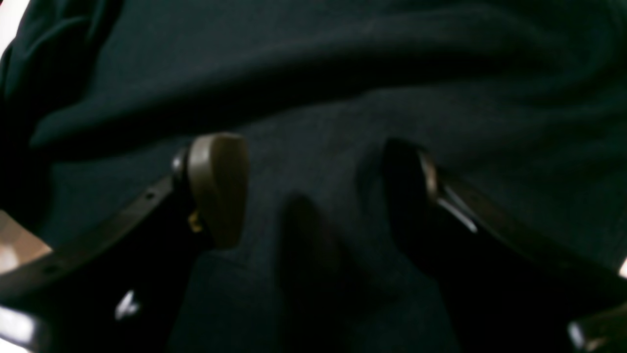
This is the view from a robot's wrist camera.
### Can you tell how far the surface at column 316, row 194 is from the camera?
132 millimetres

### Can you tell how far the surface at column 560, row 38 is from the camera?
113 millimetres

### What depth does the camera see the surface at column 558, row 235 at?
110 millimetres

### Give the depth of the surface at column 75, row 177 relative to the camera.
162 millimetres

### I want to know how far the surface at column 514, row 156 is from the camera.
117 millimetres

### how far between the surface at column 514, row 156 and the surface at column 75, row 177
237 millimetres

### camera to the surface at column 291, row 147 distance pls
142 millimetres

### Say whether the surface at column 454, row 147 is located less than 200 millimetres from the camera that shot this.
yes

